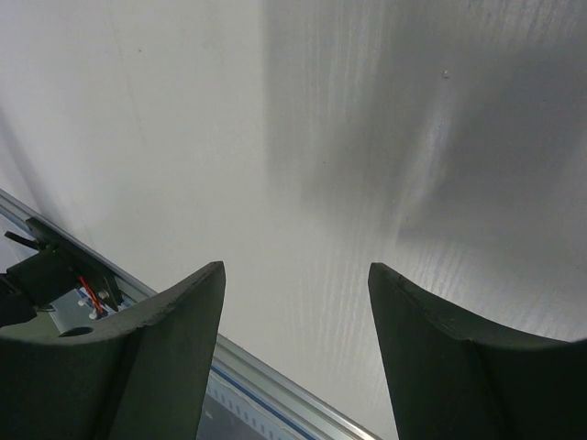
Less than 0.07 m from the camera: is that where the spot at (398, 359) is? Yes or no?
no
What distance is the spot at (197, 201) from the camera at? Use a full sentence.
Relative to the camera, the spot at (197, 201) sits at a depth of 0.243 m.
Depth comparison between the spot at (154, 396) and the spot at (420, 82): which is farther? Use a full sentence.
As for the spot at (154, 396) and the spot at (420, 82), the farther away is the spot at (420, 82).
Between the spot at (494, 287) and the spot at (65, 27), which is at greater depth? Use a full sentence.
Comparing how far the spot at (494, 287) and the spot at (65, 27) are from the camera, the farther is the spot at (65, 27).
